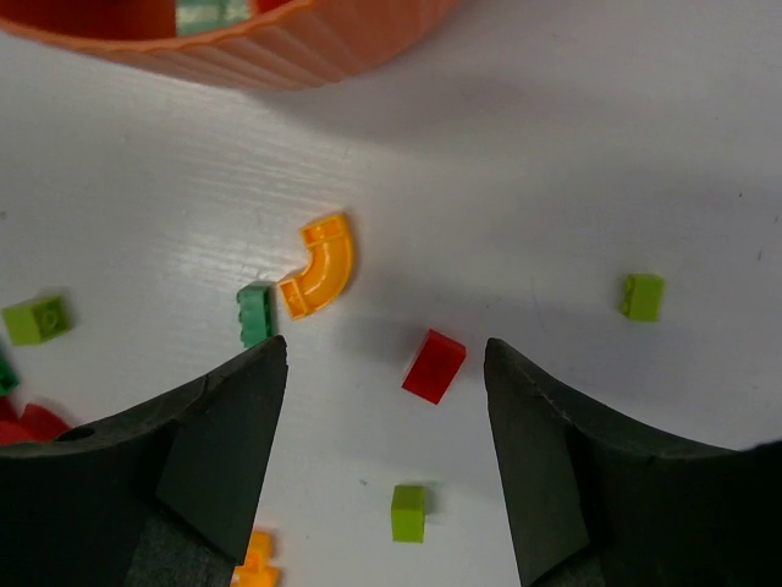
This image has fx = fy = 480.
Input: After swapping the green lego near (644, 287) with the lime brick near (37, 321), is the lime brick near (37, 321) on the right or left side of the green lego near (644, 287), as seen by the camera? Answer in JSON.
Output: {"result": "right"}
Input: Which way do you tap the orange lego near (310, 290), left or right in this view, to close the gap between it and the lime brick near (37, 321)? Answer in JSON.
Output: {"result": "left"}
Input: The green lego near (644, 287) should sit in the middle of the final image. Adding canvas is not allowed, only trimming: which side, right or left? Answer in JSON.
Output: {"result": "left"}
